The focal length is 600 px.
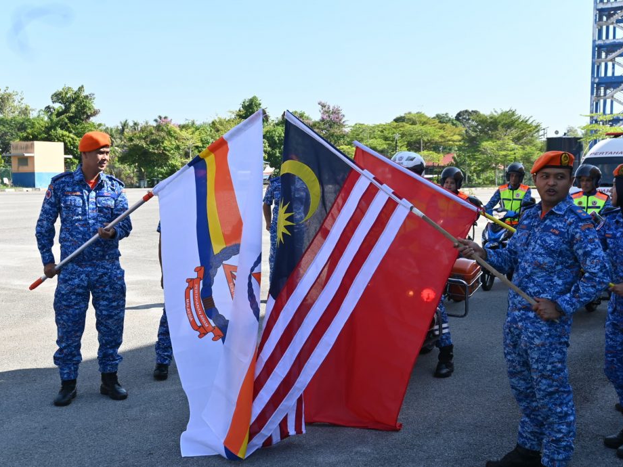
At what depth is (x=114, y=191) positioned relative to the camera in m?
4.98

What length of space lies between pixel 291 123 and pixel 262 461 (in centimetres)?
219

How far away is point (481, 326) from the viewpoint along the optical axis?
7209mm

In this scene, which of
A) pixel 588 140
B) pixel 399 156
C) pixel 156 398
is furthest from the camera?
pixel 588 140

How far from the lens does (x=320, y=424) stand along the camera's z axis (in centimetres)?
427

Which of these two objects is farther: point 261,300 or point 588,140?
point 588,140

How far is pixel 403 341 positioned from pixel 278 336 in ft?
2.65

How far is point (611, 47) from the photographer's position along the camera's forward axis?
6248 cm

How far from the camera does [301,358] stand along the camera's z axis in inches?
153

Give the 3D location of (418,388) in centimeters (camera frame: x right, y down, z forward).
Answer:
(92, 132, 511)

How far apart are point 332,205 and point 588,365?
132 inches

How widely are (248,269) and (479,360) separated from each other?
3.03 metres

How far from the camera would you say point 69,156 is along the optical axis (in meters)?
59.4

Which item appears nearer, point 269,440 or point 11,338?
point 269,440

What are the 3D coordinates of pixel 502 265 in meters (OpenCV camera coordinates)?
(1.15, 0.19, 3.59)

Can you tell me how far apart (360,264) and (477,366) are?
7.83 ft

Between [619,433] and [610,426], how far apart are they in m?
0.30

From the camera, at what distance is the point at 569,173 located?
3.33 metres

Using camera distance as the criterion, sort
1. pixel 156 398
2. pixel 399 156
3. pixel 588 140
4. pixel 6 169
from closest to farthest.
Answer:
1. pixel 156 398
2. pixel 399 156
3. pixel 588 140
4. pixel 6 169

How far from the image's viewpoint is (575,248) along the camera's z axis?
10.4 feet

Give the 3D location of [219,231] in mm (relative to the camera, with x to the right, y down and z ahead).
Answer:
(-623, -12, 4056)

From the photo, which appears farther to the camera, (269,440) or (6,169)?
(6,169)

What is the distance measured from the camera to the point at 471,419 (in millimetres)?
4428
